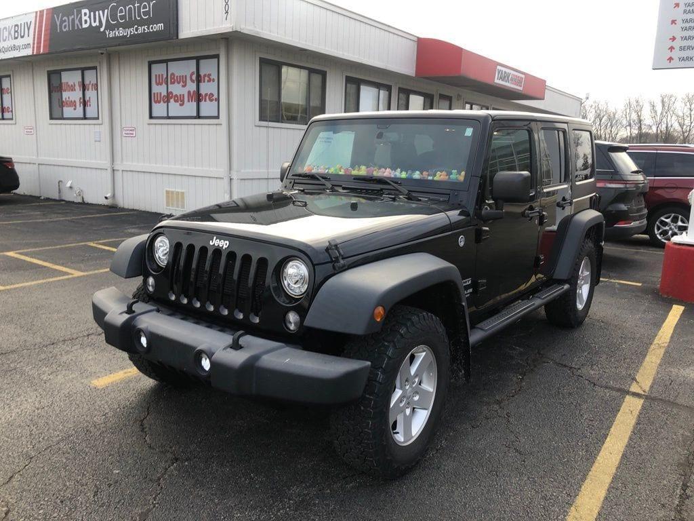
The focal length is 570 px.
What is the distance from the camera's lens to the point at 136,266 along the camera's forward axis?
135 inches

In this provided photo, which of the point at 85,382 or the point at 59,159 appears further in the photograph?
the point at 59,159

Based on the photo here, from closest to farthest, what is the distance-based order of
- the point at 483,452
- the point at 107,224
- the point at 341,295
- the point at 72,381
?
the point at 341,295 < the point at 483,452 < the point at 72,381 < the point at 107,224

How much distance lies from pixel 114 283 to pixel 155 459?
13.2 feet

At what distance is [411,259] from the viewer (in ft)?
10.0

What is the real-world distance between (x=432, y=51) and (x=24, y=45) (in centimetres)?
977

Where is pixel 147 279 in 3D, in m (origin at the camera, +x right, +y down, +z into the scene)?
(-1.19, 0.12, 3.40)

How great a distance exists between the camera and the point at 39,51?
13141 mm

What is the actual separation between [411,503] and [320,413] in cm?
61

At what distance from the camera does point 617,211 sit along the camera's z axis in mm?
8547

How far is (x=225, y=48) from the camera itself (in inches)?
411

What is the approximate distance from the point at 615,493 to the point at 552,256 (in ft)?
8.04

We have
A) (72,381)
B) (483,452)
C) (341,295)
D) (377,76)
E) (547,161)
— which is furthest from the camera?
(377,76)

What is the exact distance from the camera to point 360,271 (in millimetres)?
2777

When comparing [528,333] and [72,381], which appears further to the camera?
[528,333]

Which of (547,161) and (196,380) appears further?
(547,161)

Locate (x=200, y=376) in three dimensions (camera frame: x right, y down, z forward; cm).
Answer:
(-68, 54, 267)

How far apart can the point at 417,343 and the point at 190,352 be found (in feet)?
3.63

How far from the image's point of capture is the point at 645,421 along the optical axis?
3662 mm

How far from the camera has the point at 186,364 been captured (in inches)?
107

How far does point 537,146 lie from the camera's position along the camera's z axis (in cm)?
456

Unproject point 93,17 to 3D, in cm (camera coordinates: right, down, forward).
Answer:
(-526, -503, 1182)

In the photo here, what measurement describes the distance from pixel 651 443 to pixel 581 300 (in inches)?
95.5
